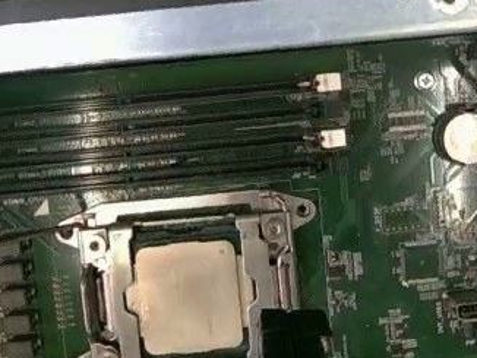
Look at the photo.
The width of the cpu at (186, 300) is 5 cm.
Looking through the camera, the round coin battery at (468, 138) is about 23 cm away.
